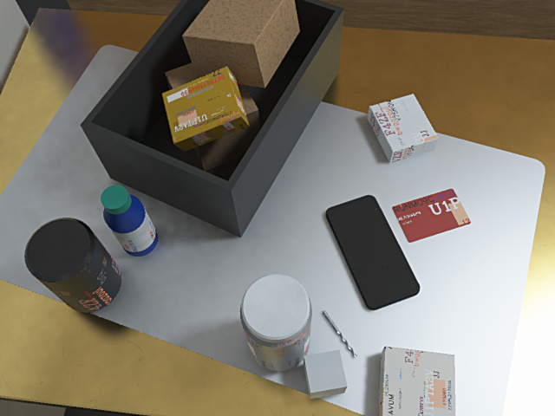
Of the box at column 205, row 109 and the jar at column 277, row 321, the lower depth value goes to the jar.
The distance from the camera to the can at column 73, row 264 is twenty-three inches.
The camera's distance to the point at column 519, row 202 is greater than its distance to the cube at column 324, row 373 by five inches.
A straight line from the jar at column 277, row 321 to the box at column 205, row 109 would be ten inches long.
